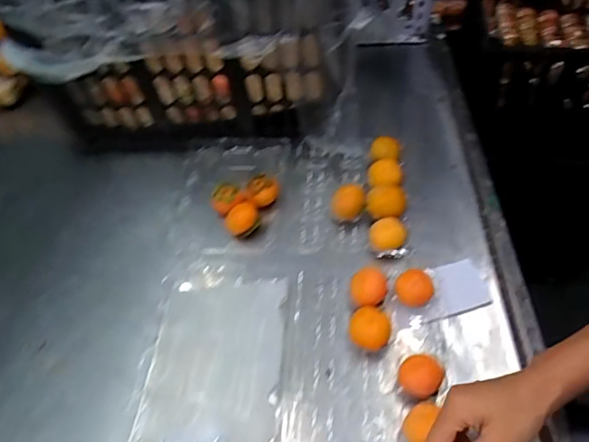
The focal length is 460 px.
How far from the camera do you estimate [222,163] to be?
2.478 ft

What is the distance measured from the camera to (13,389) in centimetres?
54.5

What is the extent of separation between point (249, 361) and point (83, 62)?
0.454 metres

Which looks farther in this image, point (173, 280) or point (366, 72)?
point (366, 72)

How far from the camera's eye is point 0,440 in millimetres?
516

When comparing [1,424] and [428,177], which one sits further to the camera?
[428,177]

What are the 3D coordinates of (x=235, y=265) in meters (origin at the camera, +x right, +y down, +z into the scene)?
(-0.078, 0.060, 0.617)

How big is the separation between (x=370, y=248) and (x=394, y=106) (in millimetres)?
374

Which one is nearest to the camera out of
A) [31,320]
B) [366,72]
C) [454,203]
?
[31,320]

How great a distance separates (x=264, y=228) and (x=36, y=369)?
1.059 feet

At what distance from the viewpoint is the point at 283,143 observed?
2.484ft

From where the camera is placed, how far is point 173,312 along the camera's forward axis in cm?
58.7

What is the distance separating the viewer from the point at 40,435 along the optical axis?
514mm

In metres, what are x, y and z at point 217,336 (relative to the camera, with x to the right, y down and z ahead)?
(-0.092, 0.140, 0.558)

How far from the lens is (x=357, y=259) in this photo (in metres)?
0.609

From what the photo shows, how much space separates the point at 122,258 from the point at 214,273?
14.0 centimetres

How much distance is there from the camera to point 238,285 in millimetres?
599

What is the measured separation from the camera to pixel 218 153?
0.761 metres

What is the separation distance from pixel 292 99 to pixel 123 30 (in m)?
0.250

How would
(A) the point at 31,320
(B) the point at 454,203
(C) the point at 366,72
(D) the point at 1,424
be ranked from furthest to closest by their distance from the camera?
(C) the point at 366,72, (B) the point at 454,203, (A) the point at 31,320, (D) the point at 1,424

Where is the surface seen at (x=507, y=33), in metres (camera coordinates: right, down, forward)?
(0.434, -0.381, 0.902)

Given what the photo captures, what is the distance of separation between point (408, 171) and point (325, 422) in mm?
387

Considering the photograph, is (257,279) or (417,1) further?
(417,1)
